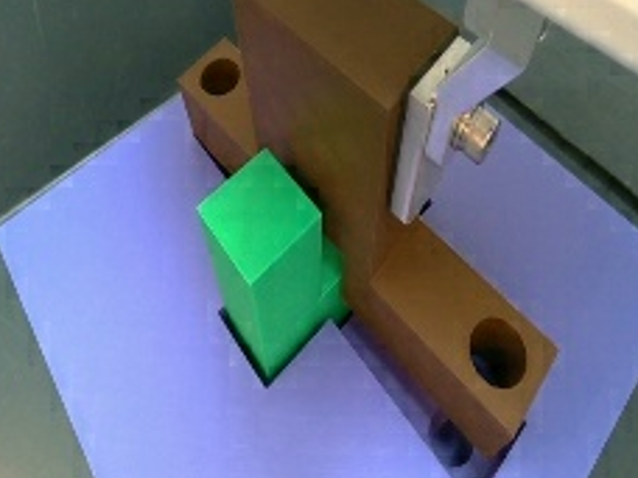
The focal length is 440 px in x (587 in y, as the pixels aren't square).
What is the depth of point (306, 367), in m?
0.177
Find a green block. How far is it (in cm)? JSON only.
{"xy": [264, 233], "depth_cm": 13.9}
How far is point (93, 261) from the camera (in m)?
0.198
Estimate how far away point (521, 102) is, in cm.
30.8
